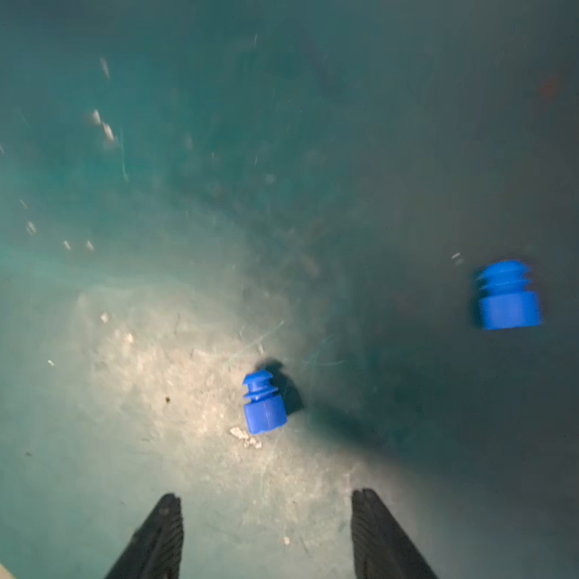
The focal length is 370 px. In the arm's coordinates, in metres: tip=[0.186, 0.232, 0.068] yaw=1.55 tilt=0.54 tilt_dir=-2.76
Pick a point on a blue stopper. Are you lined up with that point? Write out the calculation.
Blue stopper: at (263, 402)
Going straight down, the gripper lands at: (292, 446)
Error right in the image ≈ -0.010 m
Error up in the image ≈ 0.019 m
Image right, in the arm's axes = (cos(yaw), sin(yaw)) = (cos(1.55), sin(1.55)) = (0.021, 1.000)
Image up, in the arm's axes = (-sin(yaw), cos(yaw)) = (-1.000, 0.021)
Move = error right * image right + error up * image up = -0.010 * (0.021, 1.000) + 0.019 * (-1.000, 0.021) = (-0.019, -0.010) m
New position = tip + move = (0.186, 0.232) + (-0.019, -0.010) = (0.167, 0.222) m
Distance to move = sqrt((-0.019)^2 + (-0.010)^2) = 0.021 m
Lined up (within 0.02 m)? 0.021 >= 0.02, so no
